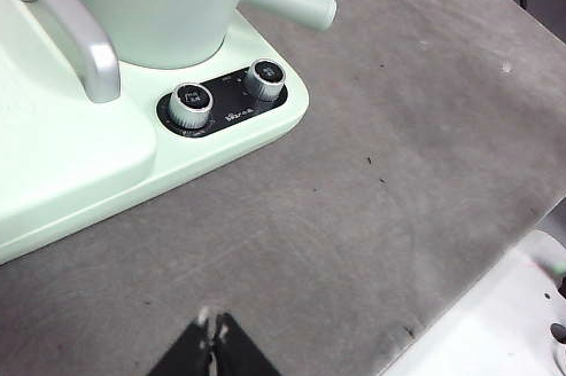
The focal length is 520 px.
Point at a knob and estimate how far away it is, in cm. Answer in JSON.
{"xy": [266, 77], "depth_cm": 45.2}
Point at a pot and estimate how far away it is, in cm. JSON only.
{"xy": [164, 16], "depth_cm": 39.5}
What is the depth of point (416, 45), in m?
0.688
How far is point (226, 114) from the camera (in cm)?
43.3
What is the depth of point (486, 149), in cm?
60.8
